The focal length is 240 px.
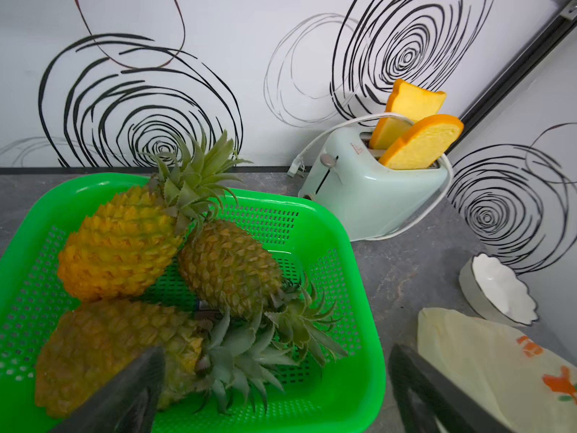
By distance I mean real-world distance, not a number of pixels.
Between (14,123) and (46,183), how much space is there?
0.085 metres

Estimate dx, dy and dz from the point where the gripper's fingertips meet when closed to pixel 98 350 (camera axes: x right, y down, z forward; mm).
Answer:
(-152, 53, 95)

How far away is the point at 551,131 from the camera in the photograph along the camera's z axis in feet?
1.865

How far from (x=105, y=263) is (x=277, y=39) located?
38.2cm

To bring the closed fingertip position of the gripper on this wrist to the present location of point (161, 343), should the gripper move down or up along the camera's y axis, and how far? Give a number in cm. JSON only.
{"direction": "down", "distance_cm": 5.6}

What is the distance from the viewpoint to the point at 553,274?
575 mm

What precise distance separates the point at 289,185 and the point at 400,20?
0.333m

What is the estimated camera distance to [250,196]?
340 mm

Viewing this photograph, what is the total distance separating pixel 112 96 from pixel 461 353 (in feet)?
1.985

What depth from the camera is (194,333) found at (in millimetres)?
237

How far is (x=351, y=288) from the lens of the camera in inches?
12.54

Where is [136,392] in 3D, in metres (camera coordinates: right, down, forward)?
(-0.049, 0.053, 0.074)

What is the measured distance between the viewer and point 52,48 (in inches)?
11.54

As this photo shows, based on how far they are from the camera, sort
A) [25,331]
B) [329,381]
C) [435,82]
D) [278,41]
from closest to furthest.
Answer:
[25,331] < [329,381] < [278,41] < [435,82]

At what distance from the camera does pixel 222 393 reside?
8.81 inches

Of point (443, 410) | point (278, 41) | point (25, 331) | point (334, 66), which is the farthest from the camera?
point (334, 66)

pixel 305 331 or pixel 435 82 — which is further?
pixel 435 82

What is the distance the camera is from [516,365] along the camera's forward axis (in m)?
0.300

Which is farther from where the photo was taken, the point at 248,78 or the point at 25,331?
the point at 248,78

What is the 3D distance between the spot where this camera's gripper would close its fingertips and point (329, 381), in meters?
0.250

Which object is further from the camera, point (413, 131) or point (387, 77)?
point (387, 77)

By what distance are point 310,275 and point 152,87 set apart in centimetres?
37.2

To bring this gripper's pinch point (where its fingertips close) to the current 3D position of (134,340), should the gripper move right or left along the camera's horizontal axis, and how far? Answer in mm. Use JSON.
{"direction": "left", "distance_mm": 130}

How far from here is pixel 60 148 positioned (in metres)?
0.376

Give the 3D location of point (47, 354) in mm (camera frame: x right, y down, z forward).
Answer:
(-195, 104, 183)

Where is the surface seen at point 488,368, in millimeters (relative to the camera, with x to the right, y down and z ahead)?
(245, 175, 309)

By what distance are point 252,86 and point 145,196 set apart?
11.02 inches
